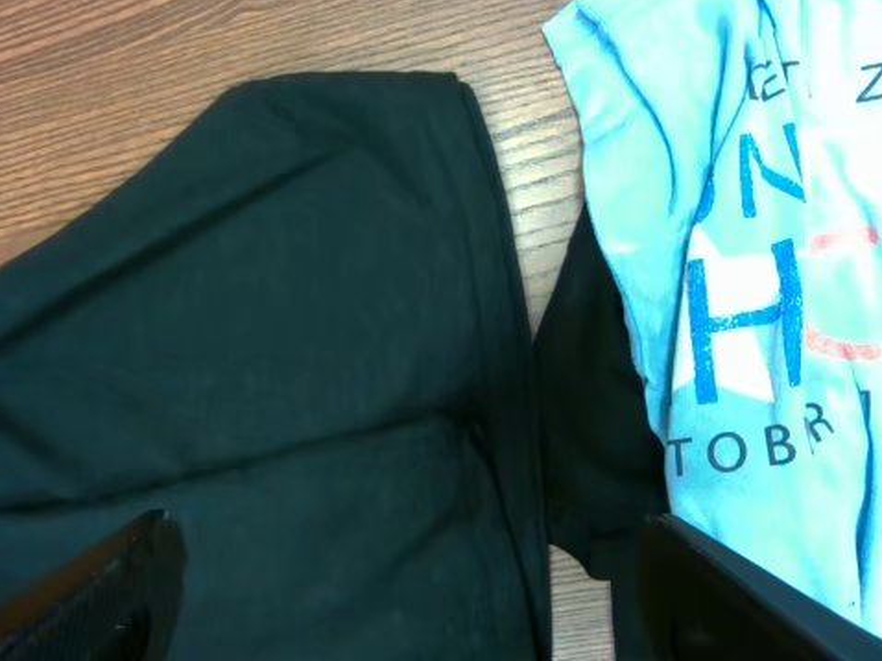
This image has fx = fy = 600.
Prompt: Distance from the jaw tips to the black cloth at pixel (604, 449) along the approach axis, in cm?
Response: The black cloth at pixel (604, 449) is 14.4 cm ahead.

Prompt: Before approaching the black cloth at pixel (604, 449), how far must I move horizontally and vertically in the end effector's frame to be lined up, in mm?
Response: The in-plane displacement from the gripper axis to the black cloth at pixel (604, 449) amounts to 85 mm to the right and 86 mm down.

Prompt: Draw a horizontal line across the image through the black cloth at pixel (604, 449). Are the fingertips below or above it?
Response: In the image, the fingertips are below the black cloth at pixel (604, 449).

